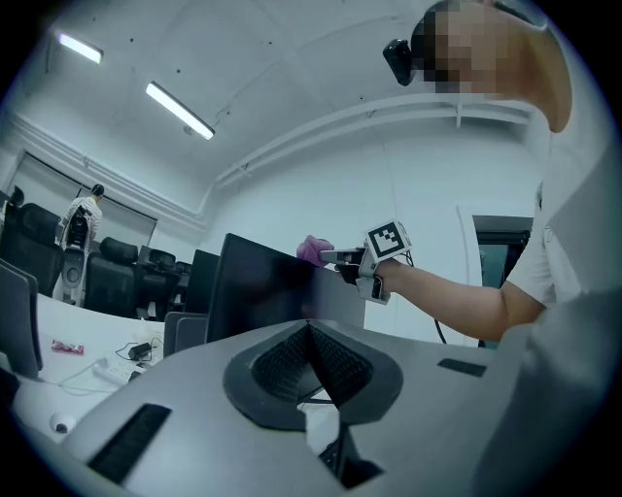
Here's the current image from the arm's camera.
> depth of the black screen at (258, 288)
Approximately 0.23 metres.
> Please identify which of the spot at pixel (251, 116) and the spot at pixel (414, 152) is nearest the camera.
The spot at pixel (414, 152).
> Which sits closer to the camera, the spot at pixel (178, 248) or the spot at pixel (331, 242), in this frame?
The spot at pixel (331, 242).
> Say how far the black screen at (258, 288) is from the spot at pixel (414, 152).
Approximately 1.83 metres.
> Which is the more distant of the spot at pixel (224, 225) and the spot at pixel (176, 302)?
The spot at pixel (224, 225).
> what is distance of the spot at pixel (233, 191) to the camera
Approximately 2.96 metres.
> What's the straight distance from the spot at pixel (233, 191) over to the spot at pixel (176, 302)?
Approximately 2.48 metres.
